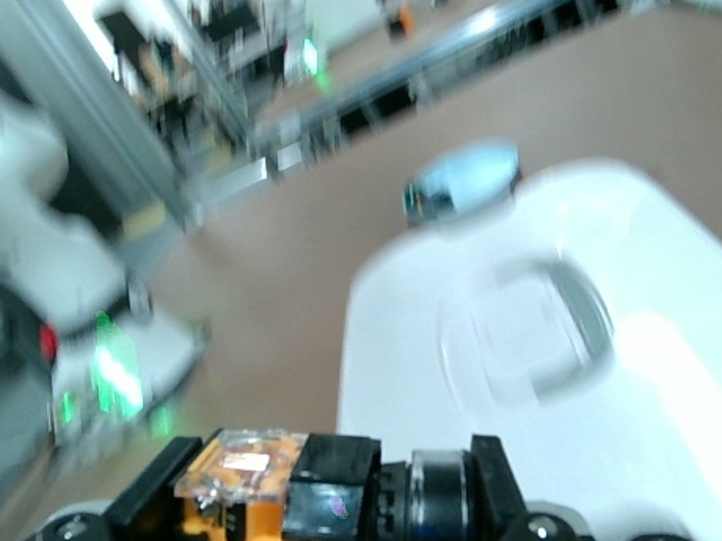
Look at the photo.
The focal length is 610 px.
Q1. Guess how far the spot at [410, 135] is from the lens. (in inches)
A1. That's 50.4 inches.

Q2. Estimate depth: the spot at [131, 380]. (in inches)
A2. 30.7 inches from the camera.

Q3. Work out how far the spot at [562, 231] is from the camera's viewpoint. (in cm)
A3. Maybe 43.6 centimeters.

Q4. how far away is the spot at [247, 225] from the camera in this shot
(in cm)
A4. Looks like 130.5 centimeters.

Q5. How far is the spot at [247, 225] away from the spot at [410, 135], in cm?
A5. 39.7 centimeters

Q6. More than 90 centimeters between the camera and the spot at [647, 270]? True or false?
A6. false

